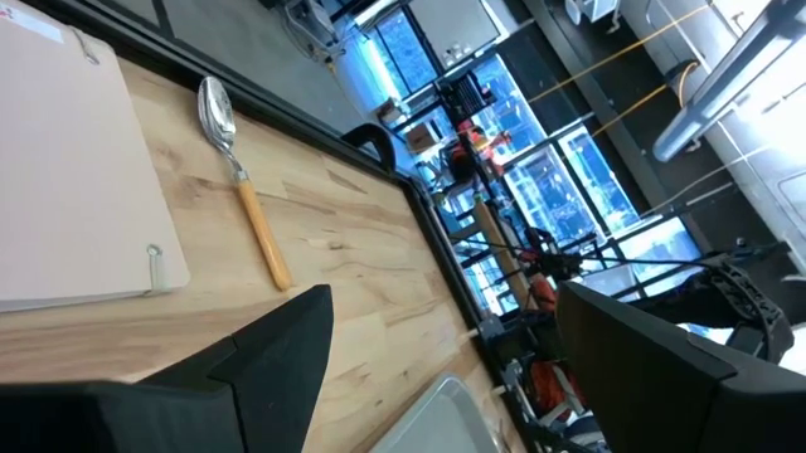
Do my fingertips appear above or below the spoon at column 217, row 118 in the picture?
In the picture, the fingertips are below the spoon at column 217, row 118.

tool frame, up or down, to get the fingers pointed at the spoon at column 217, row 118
For pointing at the spoon at column 217, row 118, the required vertical shift in the gripper's own frame is up.

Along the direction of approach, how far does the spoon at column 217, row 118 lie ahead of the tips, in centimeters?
Along the gripper's pointing direction, the spoon at column 217, row 118 lies ahead of the fingertips by 25 centimeters.

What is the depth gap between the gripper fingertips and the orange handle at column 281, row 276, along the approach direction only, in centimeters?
Only counting the approach direction, the orange handle at column 281, row 276 is forward of the fingertip plane by 20 centimeters.

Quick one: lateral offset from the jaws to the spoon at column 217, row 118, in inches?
The side offset from the fingertips to the spoon at column 217, row 118 works out to 7 inches to the left.

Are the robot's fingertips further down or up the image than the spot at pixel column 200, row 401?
The robot's fingertips are further up in the image.

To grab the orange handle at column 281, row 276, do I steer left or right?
To reach the orange handle at column 281, row 276, the hand has to go left.

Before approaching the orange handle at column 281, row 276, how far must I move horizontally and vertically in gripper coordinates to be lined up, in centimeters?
In the gripper frame, pointing the fingers straight at the orange handle at column 281, row 276 calls for a shift of 11 centimeters to the left and 9 centimeters down.

